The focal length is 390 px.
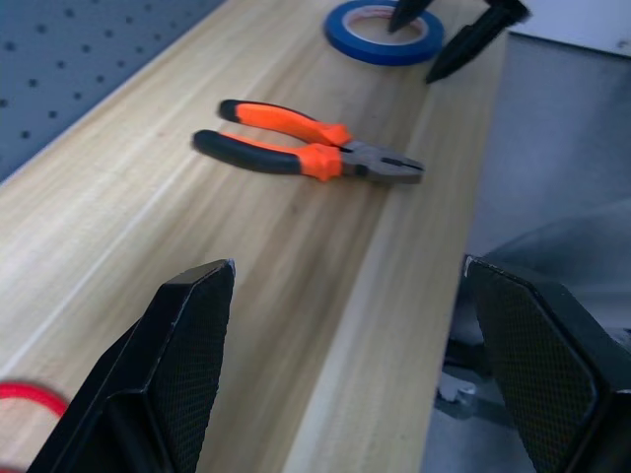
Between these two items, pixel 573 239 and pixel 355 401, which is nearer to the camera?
pixel 355 401

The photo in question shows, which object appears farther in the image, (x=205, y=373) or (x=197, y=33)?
(x=197, y=33)

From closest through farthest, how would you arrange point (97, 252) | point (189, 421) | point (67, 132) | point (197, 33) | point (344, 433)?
1. point (189, 421)
2. point (344, 433)
3. point (97, 252)
4. point (67, 132)
5. point (197, 33)

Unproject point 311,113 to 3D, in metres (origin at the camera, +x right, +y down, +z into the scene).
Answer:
(-0.003, -0.100, 0.313)

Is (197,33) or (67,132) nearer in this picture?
(67,132)

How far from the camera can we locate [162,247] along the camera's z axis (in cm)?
23.8

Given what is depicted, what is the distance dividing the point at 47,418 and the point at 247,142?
0.188 m

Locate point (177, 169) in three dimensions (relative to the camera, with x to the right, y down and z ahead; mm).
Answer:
(-98, -49, 277)

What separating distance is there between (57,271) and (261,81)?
0.219m

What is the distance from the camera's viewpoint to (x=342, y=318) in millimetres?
215

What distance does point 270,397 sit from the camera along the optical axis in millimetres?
191

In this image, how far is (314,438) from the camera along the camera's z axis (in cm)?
18.1

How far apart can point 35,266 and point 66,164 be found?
0.086 metres

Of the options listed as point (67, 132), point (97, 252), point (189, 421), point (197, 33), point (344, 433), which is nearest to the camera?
point (189, 421)

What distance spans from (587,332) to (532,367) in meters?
0.012

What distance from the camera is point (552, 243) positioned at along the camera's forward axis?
32.0 cm

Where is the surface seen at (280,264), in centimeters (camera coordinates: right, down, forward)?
(-2.1, 1.6, 23.4)

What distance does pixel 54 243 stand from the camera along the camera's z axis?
238 mm

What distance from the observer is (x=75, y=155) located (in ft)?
0.923

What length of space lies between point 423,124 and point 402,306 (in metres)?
0.162

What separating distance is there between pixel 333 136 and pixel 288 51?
155 mm

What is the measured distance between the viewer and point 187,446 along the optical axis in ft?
0.231

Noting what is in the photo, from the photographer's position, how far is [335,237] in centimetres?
24.5
